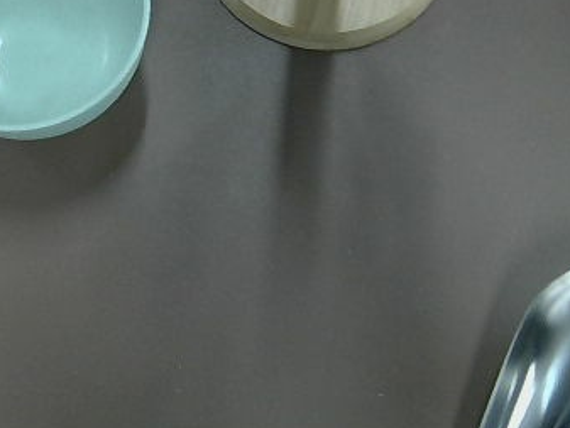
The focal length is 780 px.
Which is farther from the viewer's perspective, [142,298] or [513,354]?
[142,298]

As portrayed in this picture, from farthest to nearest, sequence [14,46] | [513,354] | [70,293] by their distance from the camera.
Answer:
[14,46]
[70,293]
[513,354]

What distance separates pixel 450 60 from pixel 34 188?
248 millimetres

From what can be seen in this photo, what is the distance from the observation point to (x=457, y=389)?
411 millimetres

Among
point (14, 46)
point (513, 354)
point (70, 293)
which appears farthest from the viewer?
point (14, 46)

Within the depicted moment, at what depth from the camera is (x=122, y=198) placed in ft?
1.415

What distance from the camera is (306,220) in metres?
0.433

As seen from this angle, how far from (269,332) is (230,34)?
17.7 centimetres

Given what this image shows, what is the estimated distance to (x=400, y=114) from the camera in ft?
1.492

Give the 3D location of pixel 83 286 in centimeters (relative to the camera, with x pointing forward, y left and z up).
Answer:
(41.6, 10.9, -3.9)

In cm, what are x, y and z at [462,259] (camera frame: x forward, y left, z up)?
(43.2, -9.5, -2.5)

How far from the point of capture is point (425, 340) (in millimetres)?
418

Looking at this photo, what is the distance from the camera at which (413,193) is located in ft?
1.448

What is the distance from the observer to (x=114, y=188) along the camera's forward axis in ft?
1.420

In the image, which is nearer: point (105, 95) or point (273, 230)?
point (105, 95)

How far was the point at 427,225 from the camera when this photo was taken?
0.436 m

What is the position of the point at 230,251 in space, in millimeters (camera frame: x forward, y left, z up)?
(426, 30, -20)

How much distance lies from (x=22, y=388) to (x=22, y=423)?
19 mm

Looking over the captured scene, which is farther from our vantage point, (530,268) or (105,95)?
(530,268)

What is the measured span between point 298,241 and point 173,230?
69mm

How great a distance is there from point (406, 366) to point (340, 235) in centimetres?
7.7

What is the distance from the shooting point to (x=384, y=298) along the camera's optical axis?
42.3 cm

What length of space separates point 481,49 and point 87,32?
22.7 centimetres
